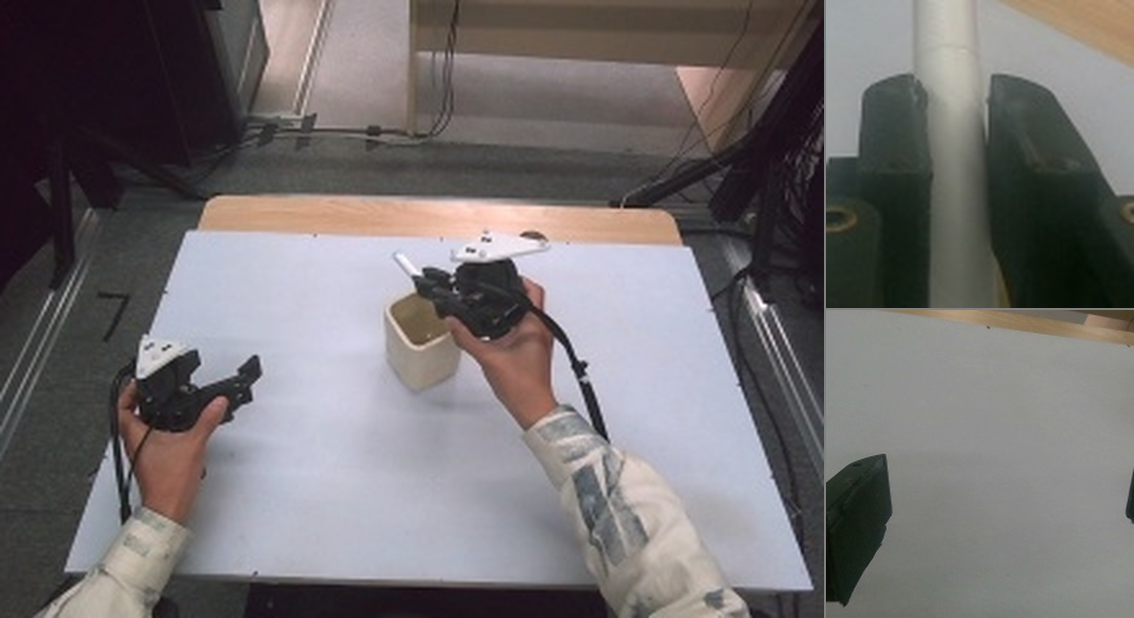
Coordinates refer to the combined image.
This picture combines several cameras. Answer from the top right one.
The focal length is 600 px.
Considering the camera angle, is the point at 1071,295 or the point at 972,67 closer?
the point at 1071,295

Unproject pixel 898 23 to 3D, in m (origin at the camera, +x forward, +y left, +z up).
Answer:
(0.362, 0.050, 0.080)

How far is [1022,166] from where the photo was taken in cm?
8.2

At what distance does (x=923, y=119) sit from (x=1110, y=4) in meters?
0.350

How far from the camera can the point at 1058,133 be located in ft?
0.292

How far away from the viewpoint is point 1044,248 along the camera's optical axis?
8.2cm

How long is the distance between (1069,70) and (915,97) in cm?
25.3

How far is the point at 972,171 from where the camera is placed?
0.098m

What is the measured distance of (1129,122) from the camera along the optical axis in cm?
31.9

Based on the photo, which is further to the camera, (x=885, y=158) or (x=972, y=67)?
(x=972, y=67)

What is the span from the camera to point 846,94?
0.323 meters

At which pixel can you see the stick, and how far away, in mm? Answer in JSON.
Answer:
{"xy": [948, 26], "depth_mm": 109}

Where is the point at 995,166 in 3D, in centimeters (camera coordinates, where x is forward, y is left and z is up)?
(9.5, -0.2, -0.2)

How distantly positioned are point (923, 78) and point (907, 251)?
3.6 centimetres

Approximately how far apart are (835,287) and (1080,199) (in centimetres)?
3.5

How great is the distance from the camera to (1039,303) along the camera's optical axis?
84mm

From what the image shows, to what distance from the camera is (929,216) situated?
80 mm
